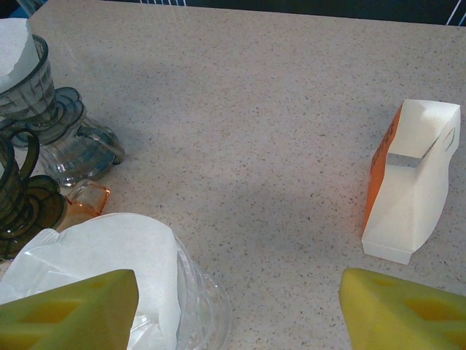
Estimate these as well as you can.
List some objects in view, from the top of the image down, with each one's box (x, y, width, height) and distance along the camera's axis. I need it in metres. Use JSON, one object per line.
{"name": "white paper coffee filter", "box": [0, 18, 39, 75], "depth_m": 0.255}
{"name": "clear glass coffee dripper", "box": [0, 36, 125, 151], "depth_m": 0.351}
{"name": "orange and white box", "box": [362, 100, 98, 164], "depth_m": 0.347}
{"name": "brown glass coffee dripper", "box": [0, 129, 110, 131], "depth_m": 0.284}
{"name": "white paper coffee filter", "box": [0, 214, 181, 136], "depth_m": 0.171}

